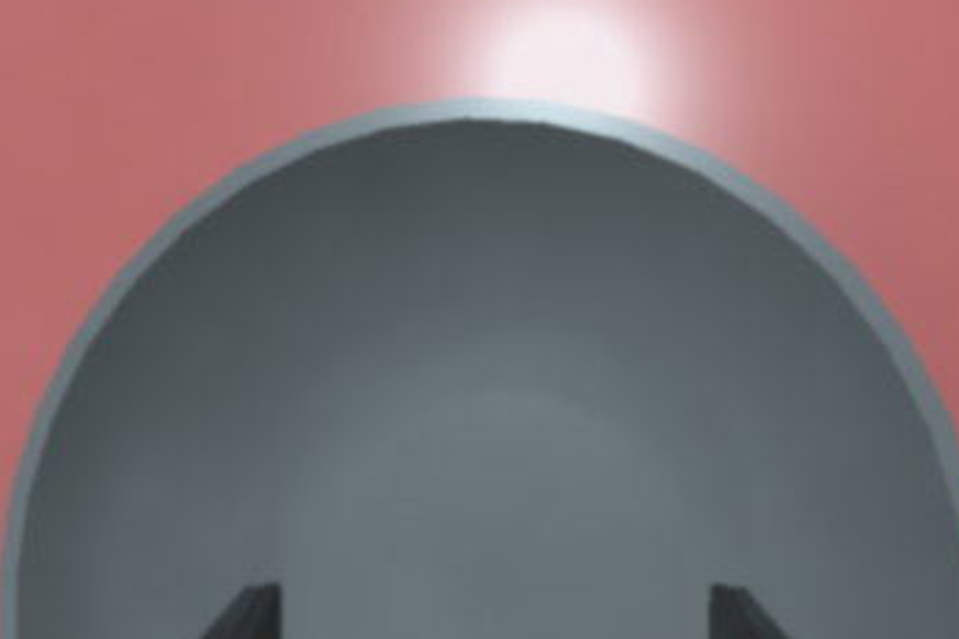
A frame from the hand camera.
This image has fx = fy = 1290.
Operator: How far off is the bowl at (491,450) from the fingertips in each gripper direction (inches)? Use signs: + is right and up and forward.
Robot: [+0.0, +0.5, +1.7]
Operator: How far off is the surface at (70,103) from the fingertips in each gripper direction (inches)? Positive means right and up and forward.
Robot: [-3.0, +2.7, +3.1]
